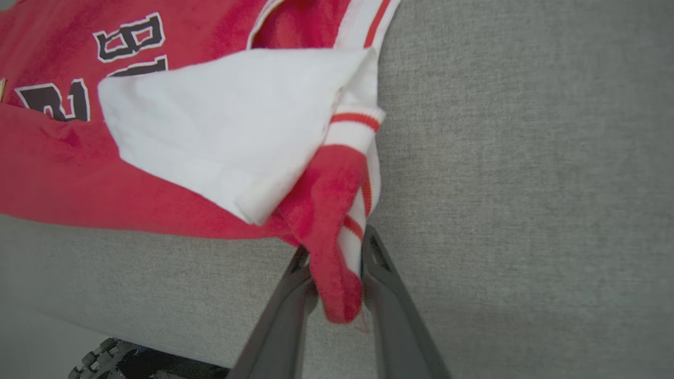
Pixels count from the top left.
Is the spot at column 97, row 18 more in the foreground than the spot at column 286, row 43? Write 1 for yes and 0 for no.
0
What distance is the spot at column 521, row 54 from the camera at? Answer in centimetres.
10.5 centimeters.
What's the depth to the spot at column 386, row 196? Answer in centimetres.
11.7 centimeters.
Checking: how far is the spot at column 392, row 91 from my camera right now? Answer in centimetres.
11.6 centimeters.
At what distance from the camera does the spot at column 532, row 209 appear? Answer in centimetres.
10.1 centimeters.
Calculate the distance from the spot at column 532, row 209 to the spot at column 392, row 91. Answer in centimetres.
7.5 centimeters.
